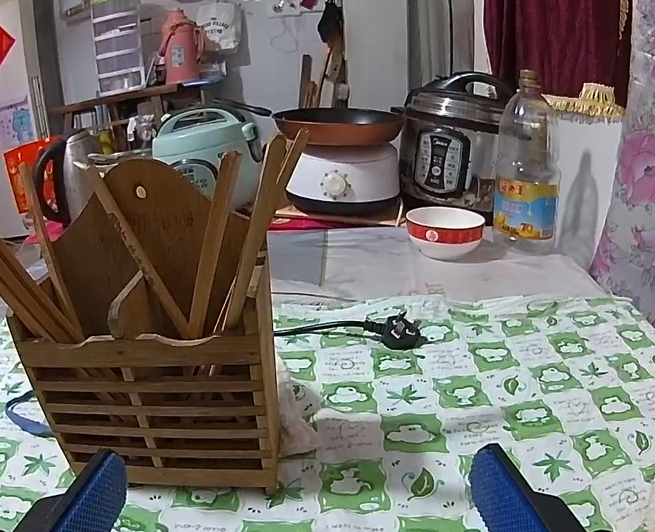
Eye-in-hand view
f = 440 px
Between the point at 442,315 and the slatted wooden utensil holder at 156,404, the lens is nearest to the slatted wooden utensil holder at 156,404.
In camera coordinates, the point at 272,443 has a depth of 23.6 cm.
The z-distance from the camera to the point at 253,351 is 20.9 cm.
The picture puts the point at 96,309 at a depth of 25.1 cm.
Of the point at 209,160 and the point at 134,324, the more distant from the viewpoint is the point at 209,160.
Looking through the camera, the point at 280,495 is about 24.4 cm away.
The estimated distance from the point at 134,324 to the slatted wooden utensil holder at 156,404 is 4.6 cm.
